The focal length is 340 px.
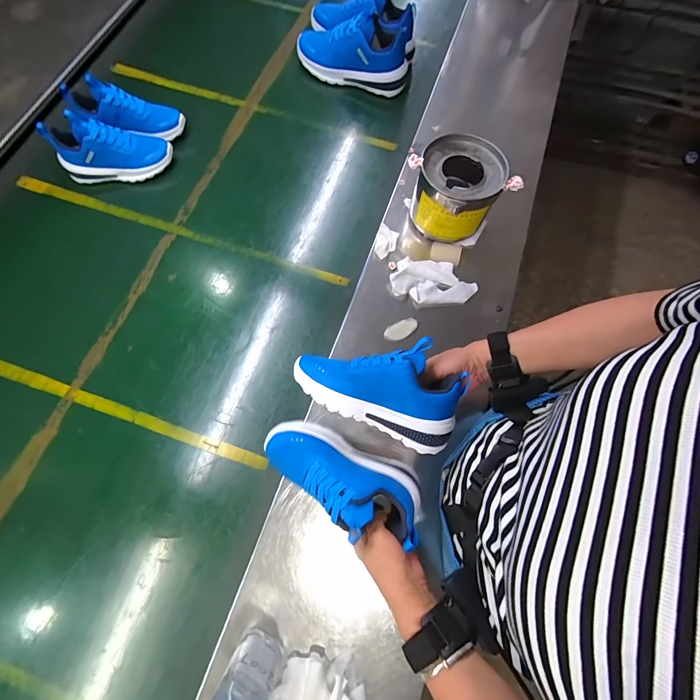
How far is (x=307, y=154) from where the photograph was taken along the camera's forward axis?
723mm

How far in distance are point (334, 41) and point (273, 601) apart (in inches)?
40.31

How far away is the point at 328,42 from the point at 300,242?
45.5 centimetres

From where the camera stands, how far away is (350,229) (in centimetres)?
66.7

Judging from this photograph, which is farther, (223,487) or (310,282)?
(310,282)

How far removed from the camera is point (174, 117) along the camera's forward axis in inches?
27.05

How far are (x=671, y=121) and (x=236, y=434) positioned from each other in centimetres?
208.0

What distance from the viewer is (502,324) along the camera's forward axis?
59.9 cm

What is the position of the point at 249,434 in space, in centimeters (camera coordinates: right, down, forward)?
(-15.9, 13.5, 54.5)

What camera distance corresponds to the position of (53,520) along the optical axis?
1.604 ft

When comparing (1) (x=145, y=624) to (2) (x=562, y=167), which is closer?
(1) (x=145, y=624)

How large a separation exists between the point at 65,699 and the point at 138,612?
0.120m

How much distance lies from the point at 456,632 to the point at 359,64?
37.98 inches

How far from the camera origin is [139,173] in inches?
26.26

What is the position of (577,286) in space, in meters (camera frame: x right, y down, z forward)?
(0.921, -0.258, 1.389)

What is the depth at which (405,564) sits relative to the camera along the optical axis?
1.164 ft

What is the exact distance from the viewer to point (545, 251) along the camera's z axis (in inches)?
56.62

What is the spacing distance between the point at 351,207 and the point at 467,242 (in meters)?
0.234

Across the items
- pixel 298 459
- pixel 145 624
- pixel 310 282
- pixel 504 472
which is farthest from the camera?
pixel 310 282

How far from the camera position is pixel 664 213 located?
1466mm

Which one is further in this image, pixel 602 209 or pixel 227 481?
pixel 602 209

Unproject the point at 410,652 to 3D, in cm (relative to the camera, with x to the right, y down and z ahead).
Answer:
(5.4, 27.1, 30.7)

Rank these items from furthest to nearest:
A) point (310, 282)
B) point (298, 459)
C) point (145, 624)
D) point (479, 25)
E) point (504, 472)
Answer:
point (479, 25) > point (310, 282) > point (145, 624) > point (298, 459) > point (504, 472)
